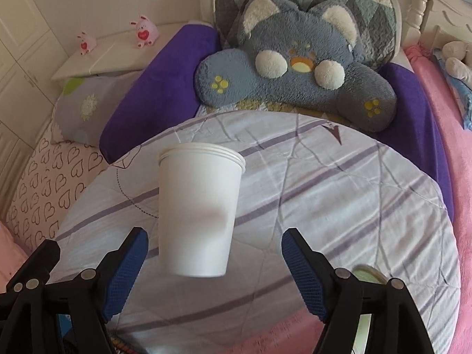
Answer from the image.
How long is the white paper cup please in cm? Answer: 9.3 cm
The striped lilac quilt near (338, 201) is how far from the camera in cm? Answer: 17.7 cm
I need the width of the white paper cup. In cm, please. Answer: 5.8 cm
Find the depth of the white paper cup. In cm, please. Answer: 14.2 cm
